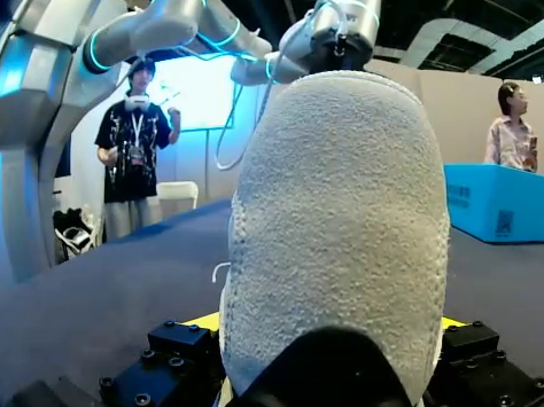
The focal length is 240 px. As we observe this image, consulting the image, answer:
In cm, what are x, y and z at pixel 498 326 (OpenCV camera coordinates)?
(16.1, 9.0, 10.0)

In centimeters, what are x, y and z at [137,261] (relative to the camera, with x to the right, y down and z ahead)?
(-17.2, 6.6, 26.2)

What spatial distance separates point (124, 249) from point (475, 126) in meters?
2.225

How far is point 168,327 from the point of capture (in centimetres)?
7.9

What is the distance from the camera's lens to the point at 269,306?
0.174 feet

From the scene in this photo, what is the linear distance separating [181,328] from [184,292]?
0.414 feet

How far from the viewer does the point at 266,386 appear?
0.046 meters

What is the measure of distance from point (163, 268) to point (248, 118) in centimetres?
180.5

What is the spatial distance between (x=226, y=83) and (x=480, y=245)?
1.921 metres

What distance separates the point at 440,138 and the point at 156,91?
2359 millimetres

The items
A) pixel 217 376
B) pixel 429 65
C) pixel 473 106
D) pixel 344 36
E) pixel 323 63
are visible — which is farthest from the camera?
pixel 429 65

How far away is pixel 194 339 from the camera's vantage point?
0.233 feet

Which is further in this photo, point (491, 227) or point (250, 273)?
point (491, 227)

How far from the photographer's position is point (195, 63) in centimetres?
170.9

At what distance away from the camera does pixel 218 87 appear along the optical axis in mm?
1740

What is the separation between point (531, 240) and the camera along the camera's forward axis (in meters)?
0.258

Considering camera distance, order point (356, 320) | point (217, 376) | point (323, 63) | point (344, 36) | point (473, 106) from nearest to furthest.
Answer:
point (356, 320) → point (217, 376) → point (344, 36) → point (323, 63) → point (473, 106)

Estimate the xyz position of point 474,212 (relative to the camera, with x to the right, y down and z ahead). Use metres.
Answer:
(0.372, 0.010, 0.334)

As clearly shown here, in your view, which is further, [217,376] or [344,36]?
[344,36]

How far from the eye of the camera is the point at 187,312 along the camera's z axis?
164 mm

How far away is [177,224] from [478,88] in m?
2.282

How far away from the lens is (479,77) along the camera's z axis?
50.26 inches

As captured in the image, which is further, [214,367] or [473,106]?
[473,106]
